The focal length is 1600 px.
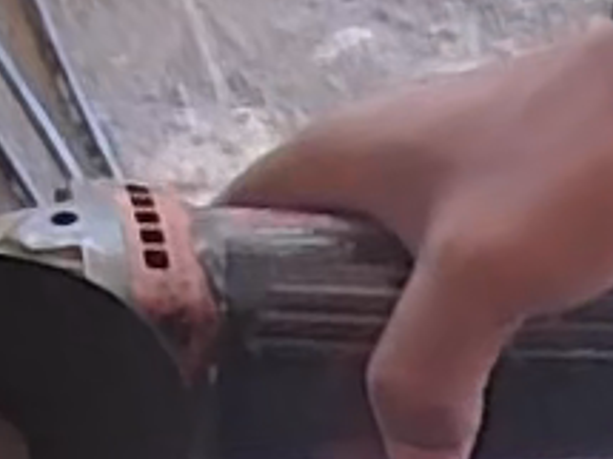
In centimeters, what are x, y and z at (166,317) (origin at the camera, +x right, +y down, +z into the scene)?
(-3.0, 1.9, 34.1)

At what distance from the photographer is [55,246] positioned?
13.90 inches

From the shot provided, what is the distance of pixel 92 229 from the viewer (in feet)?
1.177

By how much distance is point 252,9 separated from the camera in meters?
0.741

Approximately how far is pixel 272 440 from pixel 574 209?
0.278ft

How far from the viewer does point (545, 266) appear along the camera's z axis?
35.5cm

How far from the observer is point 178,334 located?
340 millimetres

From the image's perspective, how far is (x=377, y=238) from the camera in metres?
0.372

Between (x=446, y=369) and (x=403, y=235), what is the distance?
37mm

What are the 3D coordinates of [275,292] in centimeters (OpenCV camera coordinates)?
(-0.7, 1.4, 35.9)

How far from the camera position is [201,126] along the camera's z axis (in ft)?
2.259

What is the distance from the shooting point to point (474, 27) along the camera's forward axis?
72.9 centimetres

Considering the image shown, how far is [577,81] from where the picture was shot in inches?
14.30

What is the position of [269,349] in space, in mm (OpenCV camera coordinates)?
(-8, 27, 357)
